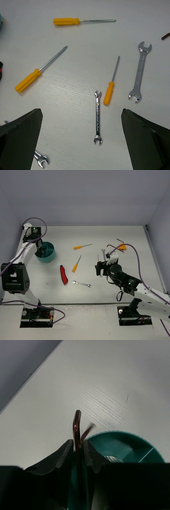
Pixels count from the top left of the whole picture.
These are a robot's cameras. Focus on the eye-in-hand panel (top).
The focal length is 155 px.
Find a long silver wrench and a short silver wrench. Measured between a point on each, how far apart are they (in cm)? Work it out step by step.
Long silver wrench: pixel (140, 71), depth ≈ 33.0 cm
Short silver wrench: pixel (98, 116), depth ≈ 30.7 cm
Offset across the image ≈ 12.9 cm
Depth offset = 33.0 − 30.7 = 2.3 cm
Distance = √(offset across the image² + depth offset²) = √(12.9² + 2.3²) = 13.1 cm
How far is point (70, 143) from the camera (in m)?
0.297
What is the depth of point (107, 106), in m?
0.314
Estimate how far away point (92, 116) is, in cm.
31.1
